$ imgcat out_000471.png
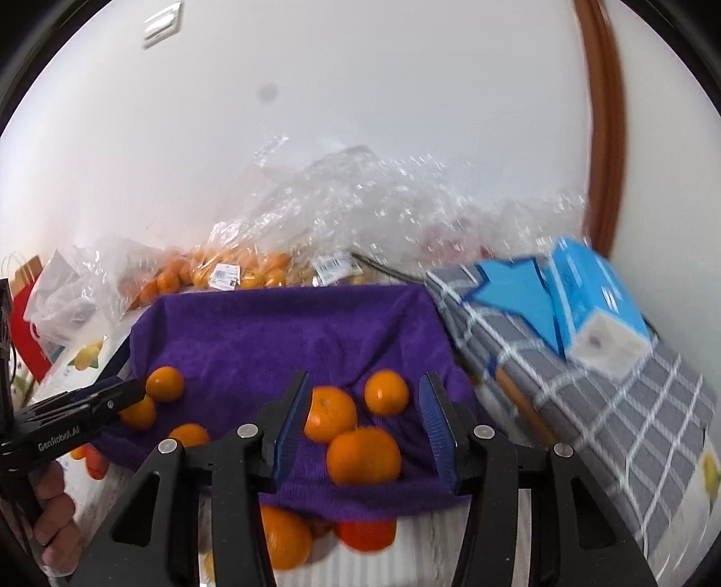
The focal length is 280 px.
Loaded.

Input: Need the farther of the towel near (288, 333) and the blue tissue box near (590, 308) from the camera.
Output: the towel
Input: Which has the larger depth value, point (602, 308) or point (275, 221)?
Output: point (275, 221)
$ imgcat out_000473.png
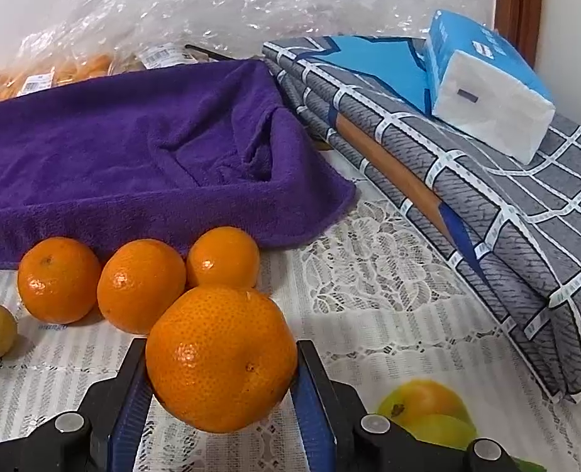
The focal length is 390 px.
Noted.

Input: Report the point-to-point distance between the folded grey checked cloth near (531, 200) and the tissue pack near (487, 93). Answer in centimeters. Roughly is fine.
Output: around 8 cm
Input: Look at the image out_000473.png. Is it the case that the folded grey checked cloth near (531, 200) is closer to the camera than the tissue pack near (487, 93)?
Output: yes
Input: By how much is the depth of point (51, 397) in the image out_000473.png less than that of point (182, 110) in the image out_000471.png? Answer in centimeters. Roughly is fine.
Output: 17 cm
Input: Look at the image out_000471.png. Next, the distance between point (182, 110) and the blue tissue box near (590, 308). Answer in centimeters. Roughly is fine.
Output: around 60 cm
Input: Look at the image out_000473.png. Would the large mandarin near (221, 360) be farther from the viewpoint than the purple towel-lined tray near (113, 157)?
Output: no
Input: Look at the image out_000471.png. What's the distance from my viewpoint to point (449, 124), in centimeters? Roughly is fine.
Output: around 34 cm
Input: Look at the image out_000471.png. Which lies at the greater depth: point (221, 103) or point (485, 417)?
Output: point (221, 103)
